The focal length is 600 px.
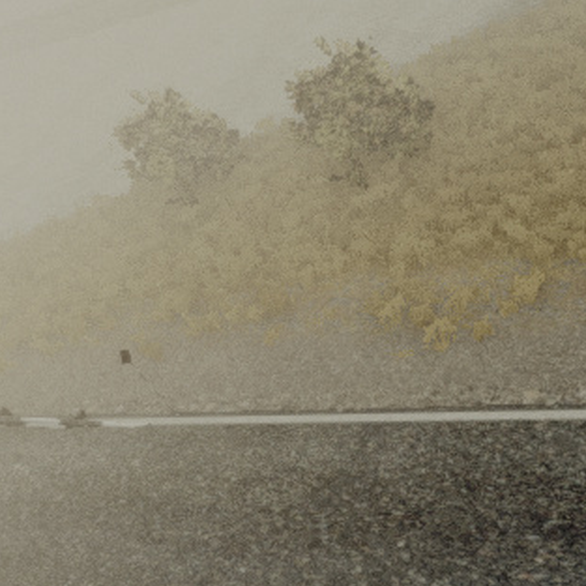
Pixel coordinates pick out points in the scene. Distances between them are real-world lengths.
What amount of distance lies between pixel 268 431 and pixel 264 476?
90 centimetres

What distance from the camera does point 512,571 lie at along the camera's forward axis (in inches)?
292

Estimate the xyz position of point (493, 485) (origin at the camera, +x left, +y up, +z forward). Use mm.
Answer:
(-2851, -2735, 8312)

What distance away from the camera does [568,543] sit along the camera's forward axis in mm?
7400

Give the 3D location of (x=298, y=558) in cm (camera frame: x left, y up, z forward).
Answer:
(-10, -384, 861)

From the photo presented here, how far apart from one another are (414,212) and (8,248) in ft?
45.2

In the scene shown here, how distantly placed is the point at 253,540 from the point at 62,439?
5.28 m

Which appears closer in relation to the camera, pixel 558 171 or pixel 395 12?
pixel 558 171

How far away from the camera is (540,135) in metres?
14.1

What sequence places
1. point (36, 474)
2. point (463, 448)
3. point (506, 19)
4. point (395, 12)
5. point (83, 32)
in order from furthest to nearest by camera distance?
point (83, 32)
point (395, 12)
point (506, 19)
point (36, 474)
point (463, 448)

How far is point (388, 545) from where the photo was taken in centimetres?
825

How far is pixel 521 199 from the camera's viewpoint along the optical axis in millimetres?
12261

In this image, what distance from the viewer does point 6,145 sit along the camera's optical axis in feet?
96.8

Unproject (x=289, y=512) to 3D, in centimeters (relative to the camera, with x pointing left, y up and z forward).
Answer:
(4, -338, 921)

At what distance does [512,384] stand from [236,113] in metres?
15.9

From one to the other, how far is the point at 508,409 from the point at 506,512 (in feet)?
5.71

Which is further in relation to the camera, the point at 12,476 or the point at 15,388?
the point at 15,388

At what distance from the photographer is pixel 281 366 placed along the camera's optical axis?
1180cm

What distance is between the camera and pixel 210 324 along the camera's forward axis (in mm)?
13203

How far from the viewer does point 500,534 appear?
25.6 feet

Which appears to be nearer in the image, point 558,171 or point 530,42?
point 558,171

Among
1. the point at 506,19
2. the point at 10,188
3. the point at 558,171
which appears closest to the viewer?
the point at 558,171
